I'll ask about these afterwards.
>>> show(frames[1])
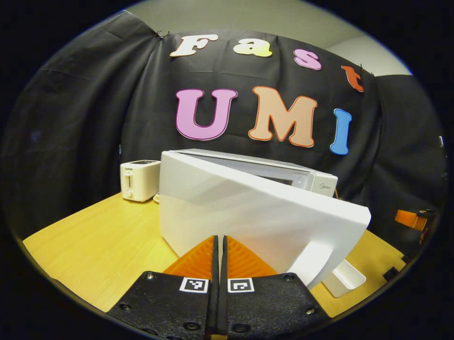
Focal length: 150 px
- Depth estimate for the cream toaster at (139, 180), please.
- 47.6 cm
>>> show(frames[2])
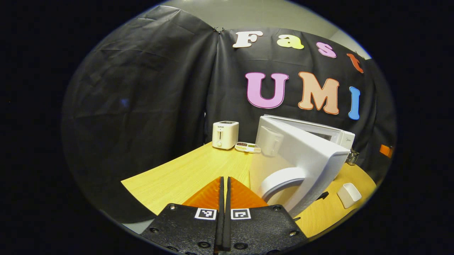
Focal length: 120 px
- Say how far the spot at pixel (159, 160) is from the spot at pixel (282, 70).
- 98.2 cm
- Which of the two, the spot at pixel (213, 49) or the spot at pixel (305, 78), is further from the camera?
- the spot at pixel (213, 49)
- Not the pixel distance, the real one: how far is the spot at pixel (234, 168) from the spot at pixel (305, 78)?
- 74.5 cm
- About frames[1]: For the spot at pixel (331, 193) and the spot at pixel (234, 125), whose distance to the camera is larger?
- the spot at pixel (234, 125)
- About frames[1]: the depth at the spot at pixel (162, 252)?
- 25.6 cm
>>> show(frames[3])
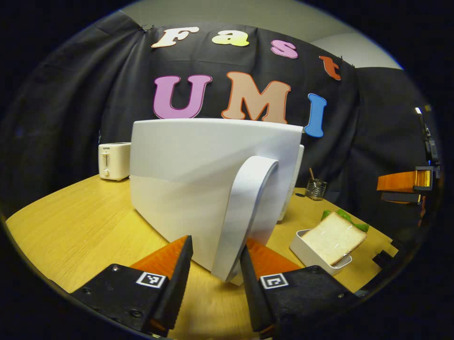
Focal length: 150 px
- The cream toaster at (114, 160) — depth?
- 44.6 cm
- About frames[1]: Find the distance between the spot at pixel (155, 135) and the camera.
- 69.8 cm
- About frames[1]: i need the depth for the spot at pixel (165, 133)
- 70.1 cm
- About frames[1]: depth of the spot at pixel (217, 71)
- 61.9 cm
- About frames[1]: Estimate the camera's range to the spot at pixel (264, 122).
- 62.7 cm
